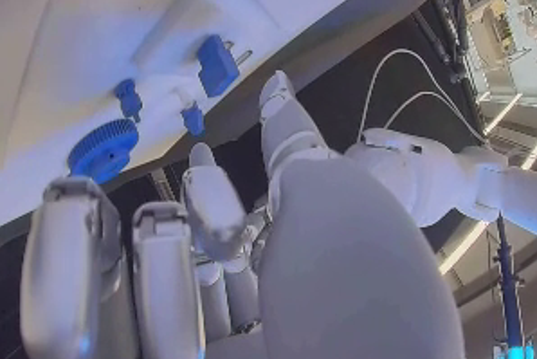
Is the blue block at 218,69 sitting left or right of the blue gear in the photo?
Answer:
Right.
The blue block at 218,69 stays where it is. Does the blue gear need to move up or down in the image to get there?
Answer:
Up.
Fingers open to 1 centimeter. Is the blue block at 218,69 too wide for them? Write 1 for yes and 0 for no.
Answer:
1
